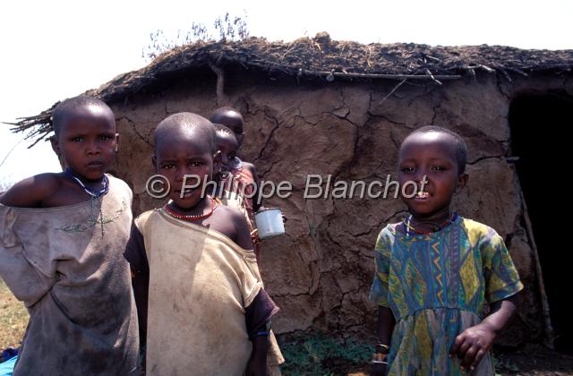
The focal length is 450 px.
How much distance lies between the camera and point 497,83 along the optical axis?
11.7ft

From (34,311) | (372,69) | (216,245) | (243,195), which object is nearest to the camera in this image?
(216,245)

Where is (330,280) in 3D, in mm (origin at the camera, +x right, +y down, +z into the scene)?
(342, 715, 3459)

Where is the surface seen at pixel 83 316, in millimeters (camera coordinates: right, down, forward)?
(-747, 473, 1651)

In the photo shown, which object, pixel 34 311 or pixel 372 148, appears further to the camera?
pixel 372 148

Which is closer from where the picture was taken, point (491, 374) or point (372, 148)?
point (491, 374)

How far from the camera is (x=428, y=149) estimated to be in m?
1.50

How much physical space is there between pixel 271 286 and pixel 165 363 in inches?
86.0

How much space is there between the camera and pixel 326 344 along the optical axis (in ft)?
11.0

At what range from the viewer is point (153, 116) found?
3734mm

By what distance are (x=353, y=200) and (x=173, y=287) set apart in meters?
2.31

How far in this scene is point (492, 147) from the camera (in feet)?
11.4

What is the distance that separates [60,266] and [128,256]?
379 millimetres

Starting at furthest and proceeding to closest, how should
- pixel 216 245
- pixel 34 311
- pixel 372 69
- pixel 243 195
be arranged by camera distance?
1. pixel 372 69
2. pixel 243 195
3. pixel 34 311
4. pixel 216 245

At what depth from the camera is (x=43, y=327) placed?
1624 millimetres

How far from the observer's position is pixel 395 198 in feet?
11.4

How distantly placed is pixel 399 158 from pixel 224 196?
2.98 feet

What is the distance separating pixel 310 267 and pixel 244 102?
1409 millimetres

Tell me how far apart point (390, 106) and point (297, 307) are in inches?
67.5

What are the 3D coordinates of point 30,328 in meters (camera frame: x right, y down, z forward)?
(-0.94, 0.52, 1.65)

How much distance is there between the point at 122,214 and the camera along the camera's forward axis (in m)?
1.81

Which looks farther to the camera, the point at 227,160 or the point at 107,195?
the point at 227,160

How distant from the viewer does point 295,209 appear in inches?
138
